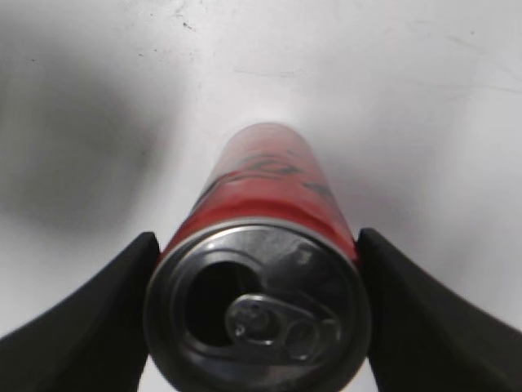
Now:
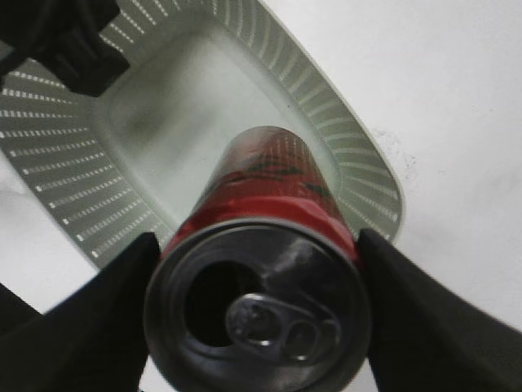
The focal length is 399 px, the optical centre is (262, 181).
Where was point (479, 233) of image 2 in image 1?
[367, 27]
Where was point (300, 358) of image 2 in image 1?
moved
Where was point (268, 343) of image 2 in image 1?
moved
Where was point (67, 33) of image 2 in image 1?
out of view
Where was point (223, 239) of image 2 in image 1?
moved
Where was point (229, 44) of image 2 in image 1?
out of view
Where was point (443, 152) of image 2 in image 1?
out of view
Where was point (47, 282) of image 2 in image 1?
out of view
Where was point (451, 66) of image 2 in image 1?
out of view
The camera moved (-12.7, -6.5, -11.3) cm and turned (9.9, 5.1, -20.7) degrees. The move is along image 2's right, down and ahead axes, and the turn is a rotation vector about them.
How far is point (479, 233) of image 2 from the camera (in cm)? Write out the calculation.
Match in image 1: (367, 27)
Lens distortion: small
With the camera's turn undone = (367, 27) rotated by (-9.9, -5.1, 20.7) degrees = (359, 140)
Disparity in x = 359 - 479 = -120 px
Pixels from centre = 359 - 262 = 97 px
Depth = (focal length · move right - pixels from centre · move ahead) / disparity = (399 · (-12.7) - 97 · (-11.3)) / (-120) = (-5067.3 - (-1096.1)) / (-120) = -3971.2 / (-120) = 33.1 cm
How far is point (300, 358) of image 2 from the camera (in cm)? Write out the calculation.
Match in image 1: it moved, so can't triangulate
Estimated depth ≈ 9.7 cm
